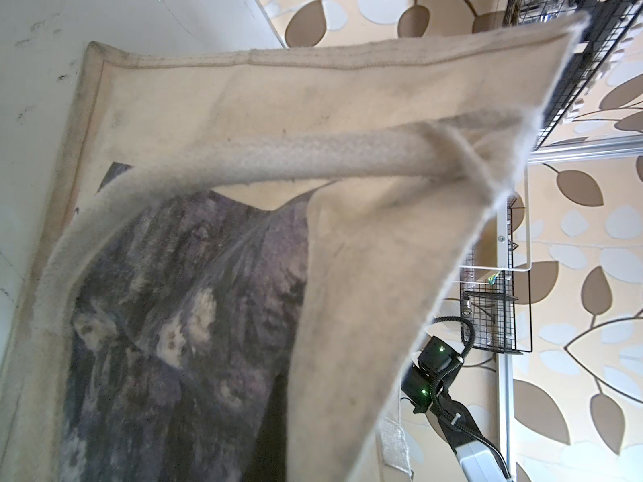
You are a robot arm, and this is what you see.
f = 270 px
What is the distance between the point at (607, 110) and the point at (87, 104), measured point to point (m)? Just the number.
0.939

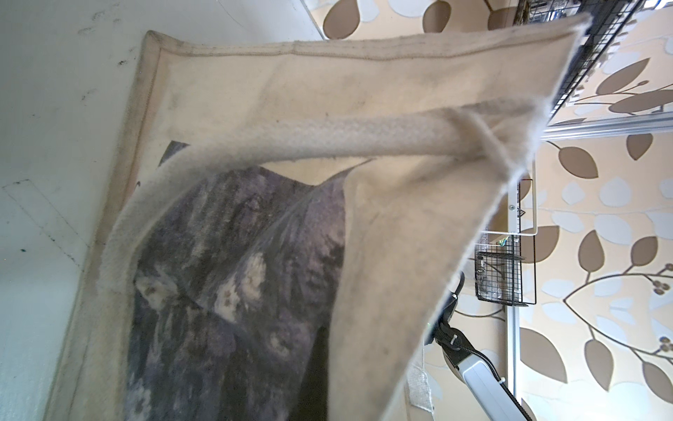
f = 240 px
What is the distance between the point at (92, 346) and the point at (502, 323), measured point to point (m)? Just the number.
0.901

